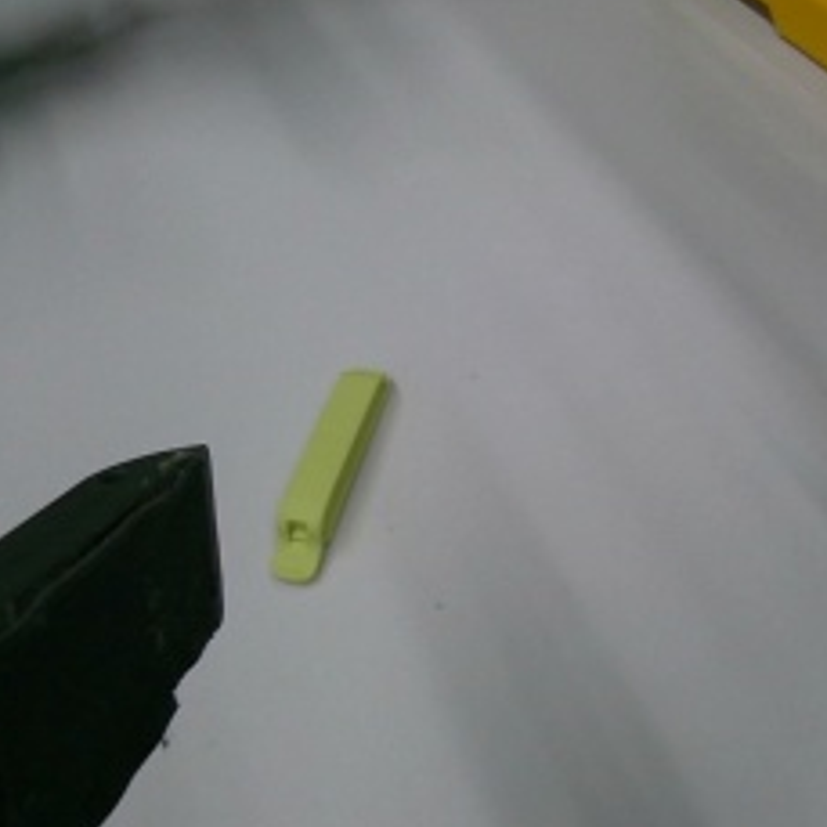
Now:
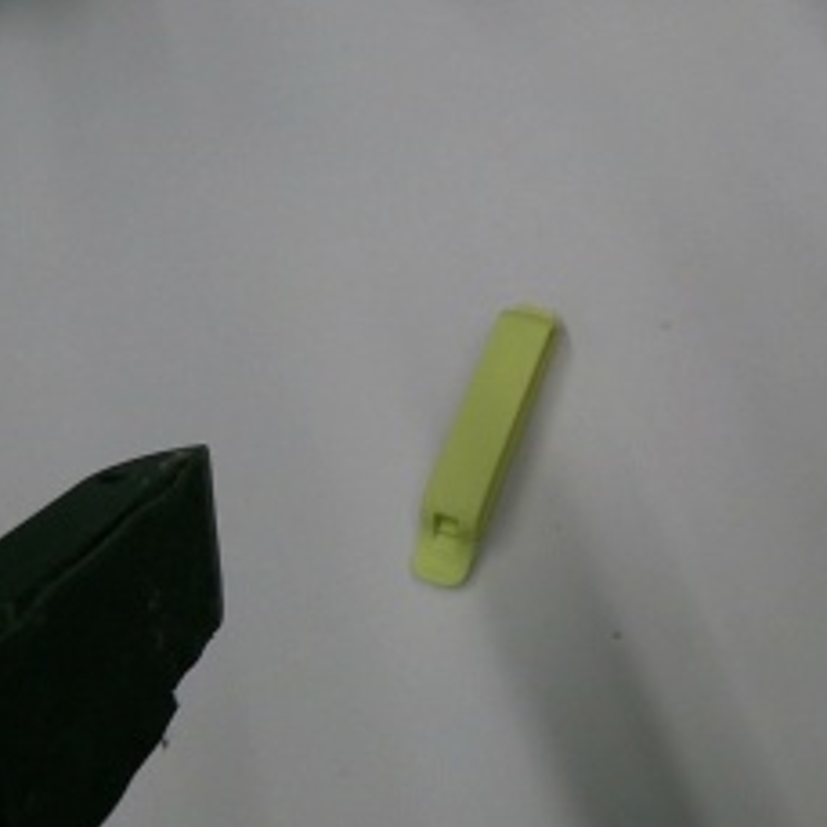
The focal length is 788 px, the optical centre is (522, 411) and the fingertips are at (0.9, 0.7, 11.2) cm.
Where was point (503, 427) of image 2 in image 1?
[342, 452]
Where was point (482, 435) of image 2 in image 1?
[324, 459]
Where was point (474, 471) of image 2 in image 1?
[318, 488]
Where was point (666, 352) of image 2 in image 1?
[478, 395]
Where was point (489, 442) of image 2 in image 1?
[330, 464]
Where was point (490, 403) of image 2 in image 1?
[331, 435]
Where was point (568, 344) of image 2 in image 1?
[397, 395]
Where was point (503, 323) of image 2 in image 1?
[342, 381]
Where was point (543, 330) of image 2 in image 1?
[374, 382]
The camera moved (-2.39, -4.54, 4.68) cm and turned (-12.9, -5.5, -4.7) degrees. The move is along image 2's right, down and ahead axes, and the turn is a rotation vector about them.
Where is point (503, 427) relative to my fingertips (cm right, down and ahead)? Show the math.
In image 1: (342, 452)
Lens distortion: small
Without the rotation = (342, 452) rotated by (12.9, 5.5, 4.7) degrees = (423, 262)
Disparity in y = 262 - 427 = -165 px
Pixels from centre = 262 - 411 = -149 px
Depth = (focal length * move down - pixels from centre * move ahead) / disparity = (788 * (-4.54) - (-149) * 4.68) / (-165) = (-3577.52 - (-697.32)) / (-165) = -2880.2 / (-165) = 17.5 cm
Right of the camera = (x - centre x) * depth / focal length = (503 - 522) * 17.5 / 788 = -0.4 cm
Down from the camera = (y - centre y) * depth / focal length = (427 - 411) * 17.5 / 788 = 0.4 cm
Offset = (right, down, depth) - fingertips = (-0.4, 0.4, 17.5) - (0.9, 0.7, 11.2) = (-1.3, -0.3, 6.3) cm
Would the fingertips close on that exact spot? no
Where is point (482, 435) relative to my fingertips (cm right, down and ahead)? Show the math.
In image 1: (324, 459)
Lens distortion: small
Without the rotation = (324, 459) rotated by (12.9, 5.5, 4.7) degrees = (405, 268)
Disparity in y = 268 - 435 = -167 px
Pixels from centre = 268 - 411 = -143 px
Depth = (focal length * move down - pixels from centre * move ahead) / disparity = (788 * (-4.54) - (-143) * 4.68) / (-167) = (-3577.52 - (-669.24)) / (-167) = -2908.28 / (-167) = 17.4 cm
Right of the camera = (x - centre x) * depth / focal length = (482 - 522) * 17.4 / 788 = -0.9 cm
Down from the camera = (y - centre y) * depth / focal length = (435 - 411) * 17.4 / 788 = 0.5 cm
Offset = (right, down, depth) - fingertips = (-0.9, 0.5, 17.4) - (0.9, 0.7, 11.2) = (-1.8, -0.2, 6.2) cm
Would the fingertips close on that exact spot? no
